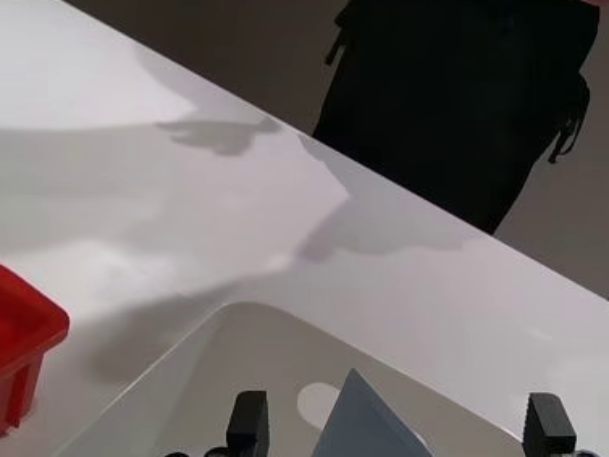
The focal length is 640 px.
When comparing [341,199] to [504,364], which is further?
[341,199]

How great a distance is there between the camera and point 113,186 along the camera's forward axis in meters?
0.634

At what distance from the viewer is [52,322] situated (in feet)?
1.147

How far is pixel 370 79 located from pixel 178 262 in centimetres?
51.6

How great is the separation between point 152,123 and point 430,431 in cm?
56.9

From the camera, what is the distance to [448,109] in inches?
36.30

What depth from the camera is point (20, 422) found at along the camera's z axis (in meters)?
0.368

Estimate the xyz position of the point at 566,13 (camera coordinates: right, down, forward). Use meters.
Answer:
(0.365, -0.300, 0.863)

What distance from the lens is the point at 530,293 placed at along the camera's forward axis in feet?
2.525

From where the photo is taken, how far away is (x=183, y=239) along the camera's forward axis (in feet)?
1.969

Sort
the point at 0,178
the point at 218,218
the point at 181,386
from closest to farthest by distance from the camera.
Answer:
the point at 181,386, the point at 0,178, the point at 218,218

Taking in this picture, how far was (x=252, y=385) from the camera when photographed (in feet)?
1.188

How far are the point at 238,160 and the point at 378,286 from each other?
0.253 metres

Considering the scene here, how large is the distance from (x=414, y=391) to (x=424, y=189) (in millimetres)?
678

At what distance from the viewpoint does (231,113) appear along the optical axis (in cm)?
91.8

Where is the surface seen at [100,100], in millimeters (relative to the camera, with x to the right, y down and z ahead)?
(-244, -154, 792)

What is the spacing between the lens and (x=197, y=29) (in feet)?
8.493

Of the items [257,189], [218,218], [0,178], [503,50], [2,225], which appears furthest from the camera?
[503,50]

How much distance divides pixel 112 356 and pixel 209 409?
0.116m

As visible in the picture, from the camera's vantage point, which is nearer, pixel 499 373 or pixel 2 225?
pixel 2 225

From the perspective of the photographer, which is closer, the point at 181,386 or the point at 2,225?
the point at 181,386

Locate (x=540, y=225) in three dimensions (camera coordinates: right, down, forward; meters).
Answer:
(0.843, -0.011, 2.212)

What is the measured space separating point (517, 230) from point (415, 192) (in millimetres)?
1397
